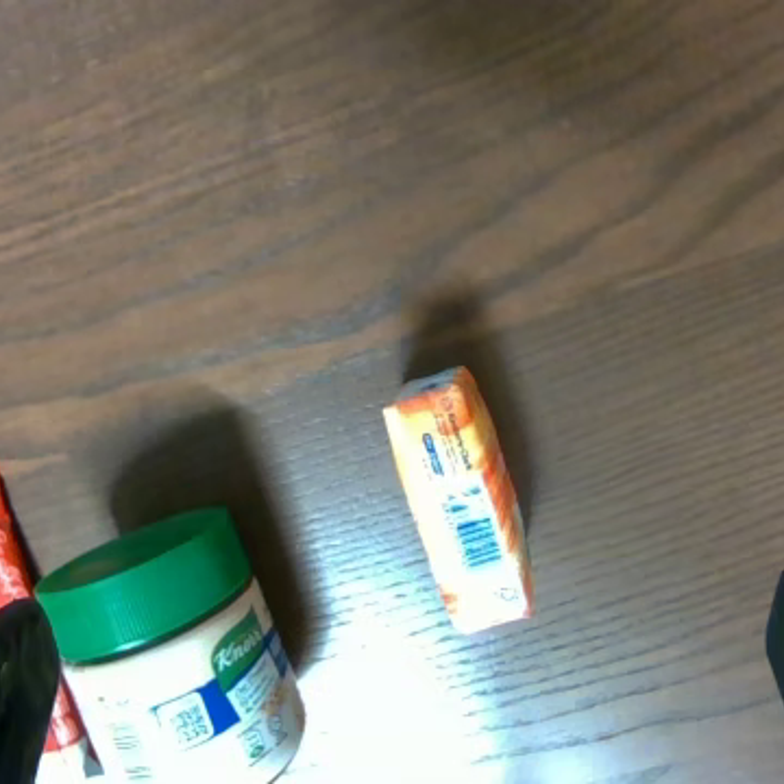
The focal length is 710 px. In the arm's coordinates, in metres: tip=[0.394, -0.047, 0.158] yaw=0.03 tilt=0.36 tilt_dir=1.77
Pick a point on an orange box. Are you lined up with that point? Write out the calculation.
Orange box: pixel (447, 449)
Spot straight below the gripper: (419, 479)
Error right in the image ~ 0.008 m
Error up in the image ~ 0.009 m
Image right, in the arm's axes = (cos(yaw), sin(yaw)) = (cos(0.03), sin(0.03)) = (1.000, 0.030)
Image up, in the arm's axes = (-sin(yaw), cos(yaw)) = (-0.030, 1.000)
Move = error right * image right + error up * image up = 0.008 * (1.000, 0.030) + 0.009 * (-0.030, 1.000) = (0.008, 0.009) m
New position = tip + move = (0.394, -0.047) + (0.008, 0.009) = (0.402, -0.038) m
Length of the move = sqrt(0.008**2 + 0.009**2) = 0.012 m
Lined up (within 0.02 m)? 0.012 < 0.02, so yes
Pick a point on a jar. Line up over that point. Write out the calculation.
Jar: pixel (175, 665)
Spot straight below the gripper: (419, 479)
Error right in the image ~ -0.072 m
Error up in the image ~ -0.056 m
Image right, in the arm's axes = (cos(yaw), sin(yaw)) = (cos(0.03), sin(0.03)) = (1.000, 0.030)
Image up, in the arm's axes = (-sin(yaw), cos(yaw)) = (-0.030, 1.000)
Move = error right * image right + error up * image up = -0.072 * (1.000, 0.030) + (-0.056) * (-0.030, 1.000) = (-0.070, -0.058) m
New position = tip + move = (0.394, -0.047) + (-0.070, -0.058) = (0.324, -0.105) m
Length of the move = sqrt((-0.070)**2 + (-0.058)**2) = 0.091 m
Lined up to begin with (within 0.02 m)? 0.091 >= 0.02, so no
